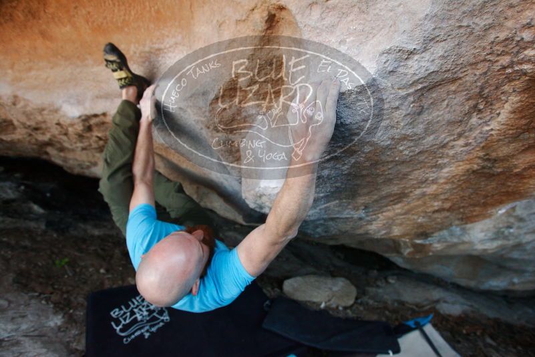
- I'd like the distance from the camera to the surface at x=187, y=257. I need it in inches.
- I'd say 66.7 in.
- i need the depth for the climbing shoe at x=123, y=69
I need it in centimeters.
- I'd say 192.3 cm.
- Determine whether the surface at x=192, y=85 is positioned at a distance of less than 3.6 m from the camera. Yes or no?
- yes
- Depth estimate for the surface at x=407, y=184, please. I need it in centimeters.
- 189.6 cm from the camera.
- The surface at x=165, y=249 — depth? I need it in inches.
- It's about 65.9 in away.
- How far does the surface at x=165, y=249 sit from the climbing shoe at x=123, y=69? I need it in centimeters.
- Somewhere around 72.9 cm.
